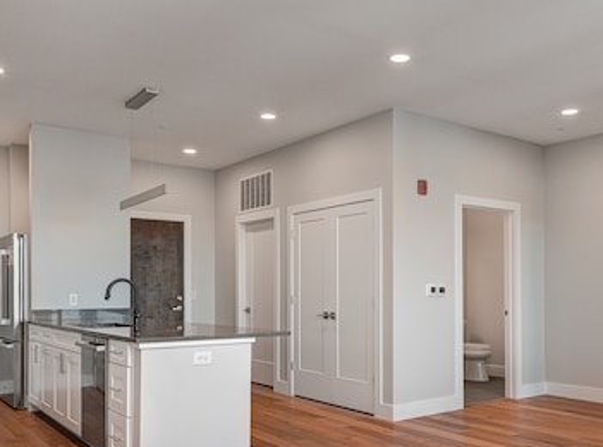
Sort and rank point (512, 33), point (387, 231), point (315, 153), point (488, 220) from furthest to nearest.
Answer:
point (488, 220)
point (315, 153)
point (387, 231)
point (512, 33)

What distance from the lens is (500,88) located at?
4.89 metres

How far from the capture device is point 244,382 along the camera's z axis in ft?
12.7

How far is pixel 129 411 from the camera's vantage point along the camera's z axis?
3.61 m

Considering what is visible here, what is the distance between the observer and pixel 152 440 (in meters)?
3.51

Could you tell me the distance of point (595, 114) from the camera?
5479 mm

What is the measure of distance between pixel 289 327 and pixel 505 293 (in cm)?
244

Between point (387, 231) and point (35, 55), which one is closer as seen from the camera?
point (35, 55)

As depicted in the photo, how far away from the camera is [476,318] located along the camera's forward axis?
26.0ft

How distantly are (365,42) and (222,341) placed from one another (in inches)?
85.9

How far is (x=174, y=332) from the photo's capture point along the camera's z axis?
390 cm

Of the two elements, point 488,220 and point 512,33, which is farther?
point 488,220

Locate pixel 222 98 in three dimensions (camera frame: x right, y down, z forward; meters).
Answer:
(-0.67, -1.06, 5.40)

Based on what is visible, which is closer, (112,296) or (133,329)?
(133,329)

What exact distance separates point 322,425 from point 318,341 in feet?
4.04

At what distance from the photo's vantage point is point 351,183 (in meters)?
5.87

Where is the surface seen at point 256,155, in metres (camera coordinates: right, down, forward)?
(-0.53, -0.81, 7.51)

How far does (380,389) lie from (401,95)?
2608mm

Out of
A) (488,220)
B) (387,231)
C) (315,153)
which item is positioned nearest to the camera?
(387,231)

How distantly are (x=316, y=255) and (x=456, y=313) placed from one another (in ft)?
5.20

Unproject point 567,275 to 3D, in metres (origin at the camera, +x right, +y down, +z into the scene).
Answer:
(2.94, 0.57, 6.27)

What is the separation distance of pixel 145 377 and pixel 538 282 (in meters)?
4.66

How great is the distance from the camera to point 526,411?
17.9 ft
